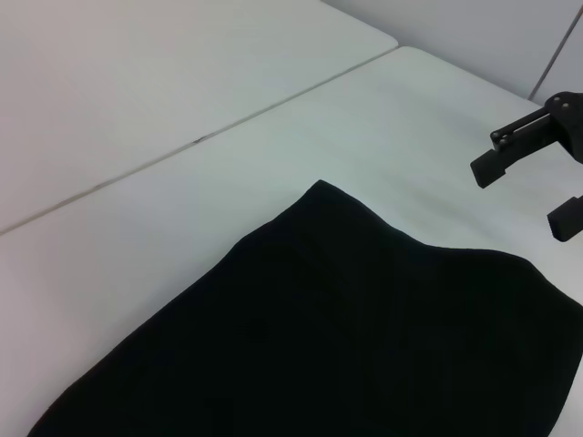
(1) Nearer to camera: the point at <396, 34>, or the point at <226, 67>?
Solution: the point at <226, 67>
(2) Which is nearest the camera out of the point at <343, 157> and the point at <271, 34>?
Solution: the point at <343, 157>
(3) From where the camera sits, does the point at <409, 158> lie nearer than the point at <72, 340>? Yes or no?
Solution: no
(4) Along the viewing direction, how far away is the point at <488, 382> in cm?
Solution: approximately 33.8 cm
